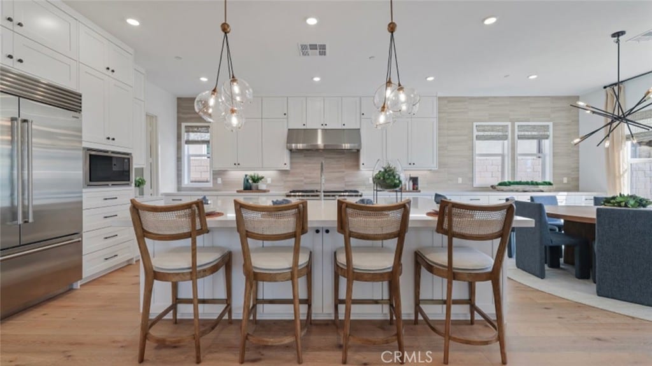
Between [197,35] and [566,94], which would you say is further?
[566,94]

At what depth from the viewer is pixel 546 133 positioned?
5.35 meters

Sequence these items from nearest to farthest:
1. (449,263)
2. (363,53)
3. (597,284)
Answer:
1. (449,263)
2. (597,284)
3. (363,53)

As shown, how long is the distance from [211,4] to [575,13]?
11.5ft

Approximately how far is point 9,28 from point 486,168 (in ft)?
21.9

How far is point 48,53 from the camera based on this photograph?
8.04 feet

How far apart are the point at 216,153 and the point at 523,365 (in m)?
5.12

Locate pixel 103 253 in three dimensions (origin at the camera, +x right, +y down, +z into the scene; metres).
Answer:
(-2.52, 0.79, 3.06)

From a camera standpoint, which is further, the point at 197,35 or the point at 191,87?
the point at 191,87

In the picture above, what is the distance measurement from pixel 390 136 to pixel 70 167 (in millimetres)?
4545

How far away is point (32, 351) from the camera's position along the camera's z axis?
1.80m

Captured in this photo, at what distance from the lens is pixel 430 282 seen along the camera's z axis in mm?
2104

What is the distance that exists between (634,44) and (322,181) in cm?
416

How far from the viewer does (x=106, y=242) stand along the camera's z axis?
10.2ft

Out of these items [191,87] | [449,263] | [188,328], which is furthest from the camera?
[191,87]

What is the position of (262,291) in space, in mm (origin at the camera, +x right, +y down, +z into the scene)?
(-496, 839, 2098)

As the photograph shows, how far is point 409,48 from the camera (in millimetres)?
3348

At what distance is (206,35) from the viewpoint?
3043 mm

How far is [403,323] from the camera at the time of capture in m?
2.10

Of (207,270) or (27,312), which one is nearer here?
(207,270)

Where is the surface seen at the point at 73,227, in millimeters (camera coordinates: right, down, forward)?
(-2463, 435, 2641)

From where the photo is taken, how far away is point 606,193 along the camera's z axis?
4.75m

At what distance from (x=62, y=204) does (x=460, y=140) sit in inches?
236
